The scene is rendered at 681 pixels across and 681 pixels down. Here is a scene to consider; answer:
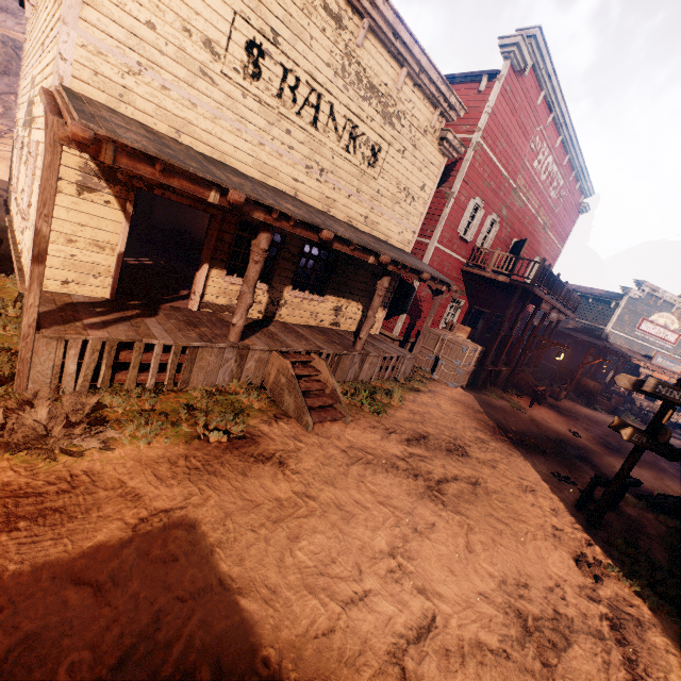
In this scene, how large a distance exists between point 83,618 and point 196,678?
1029mm

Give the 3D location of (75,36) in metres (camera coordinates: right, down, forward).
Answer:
(-3.91, -4.47, 5.01)

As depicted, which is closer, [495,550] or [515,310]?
[495,550]

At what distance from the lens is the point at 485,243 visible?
1642 cm

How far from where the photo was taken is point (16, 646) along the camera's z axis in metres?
2.46

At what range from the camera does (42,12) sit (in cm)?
758

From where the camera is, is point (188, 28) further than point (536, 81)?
No

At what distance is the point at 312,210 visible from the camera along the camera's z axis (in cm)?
795

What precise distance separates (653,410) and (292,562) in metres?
32.0

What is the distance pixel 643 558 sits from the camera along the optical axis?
6.34 m

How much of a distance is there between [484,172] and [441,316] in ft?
20.6

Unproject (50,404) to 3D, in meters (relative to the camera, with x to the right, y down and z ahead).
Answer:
(-3.80, 0.84, 4.46)

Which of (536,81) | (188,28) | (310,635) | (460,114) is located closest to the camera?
(310,635)

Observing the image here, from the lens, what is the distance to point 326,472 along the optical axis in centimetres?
562

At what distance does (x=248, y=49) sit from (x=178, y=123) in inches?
79.9

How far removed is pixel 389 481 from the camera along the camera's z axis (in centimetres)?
601

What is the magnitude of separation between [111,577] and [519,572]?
5.24 m

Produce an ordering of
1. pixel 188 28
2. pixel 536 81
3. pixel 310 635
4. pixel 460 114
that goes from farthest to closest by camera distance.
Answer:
pixel 536 81
pixel 460 114
pixel 188 28
pixel 310 635

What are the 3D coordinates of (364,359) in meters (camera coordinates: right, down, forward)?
(0.71, 0.55, 10.04)

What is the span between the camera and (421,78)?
30.7ft

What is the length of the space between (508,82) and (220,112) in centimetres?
1135

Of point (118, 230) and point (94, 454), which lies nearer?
point (94, 454)

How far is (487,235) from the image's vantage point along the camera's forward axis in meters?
16.2
